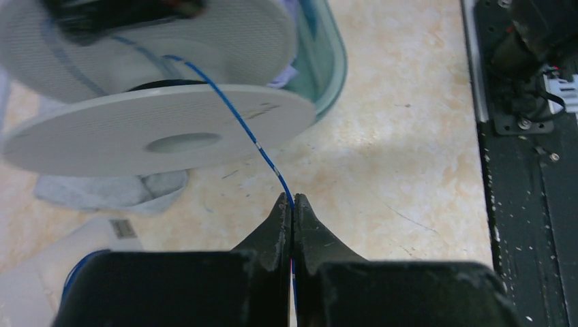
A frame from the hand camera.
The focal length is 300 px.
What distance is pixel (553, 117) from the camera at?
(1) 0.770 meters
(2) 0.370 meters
2
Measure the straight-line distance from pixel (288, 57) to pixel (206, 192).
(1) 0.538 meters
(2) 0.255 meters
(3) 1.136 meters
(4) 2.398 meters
2
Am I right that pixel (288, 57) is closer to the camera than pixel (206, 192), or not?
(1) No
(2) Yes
2
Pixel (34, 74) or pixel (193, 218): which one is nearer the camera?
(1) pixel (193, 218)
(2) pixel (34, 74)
2
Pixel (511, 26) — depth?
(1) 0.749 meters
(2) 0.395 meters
2
